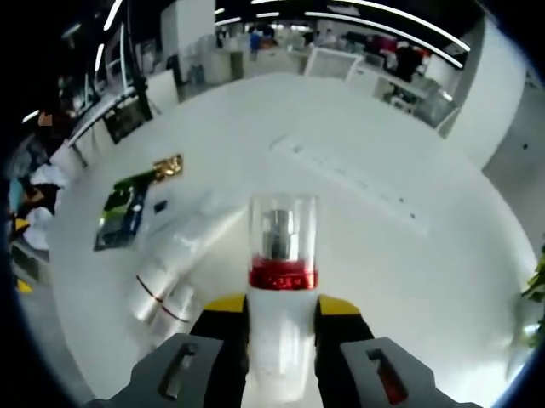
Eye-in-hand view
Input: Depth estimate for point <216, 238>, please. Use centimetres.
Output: 19.5 centimetres
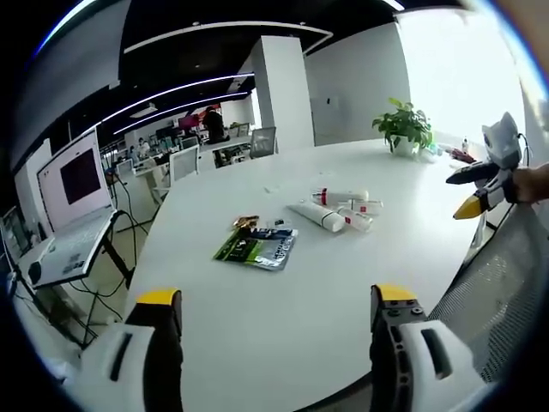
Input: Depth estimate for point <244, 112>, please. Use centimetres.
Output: 502.8 centimetres
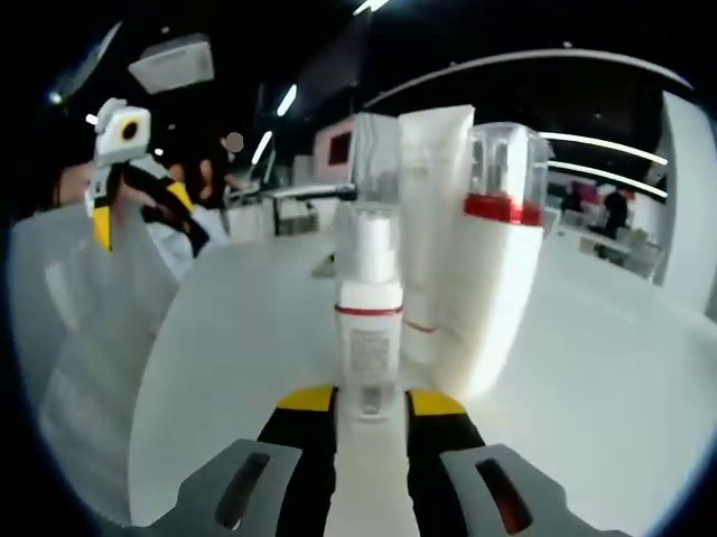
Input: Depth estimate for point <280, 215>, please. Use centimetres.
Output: 169.2 centimetres
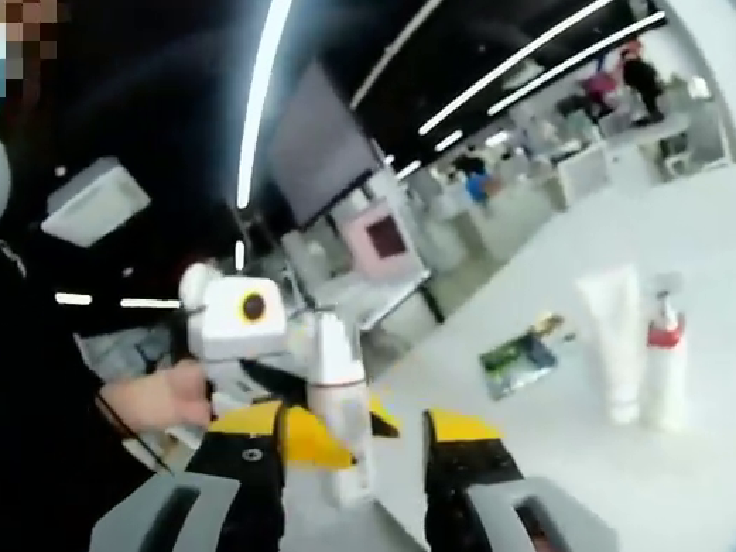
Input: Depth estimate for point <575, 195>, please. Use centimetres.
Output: 147.5 centimetres
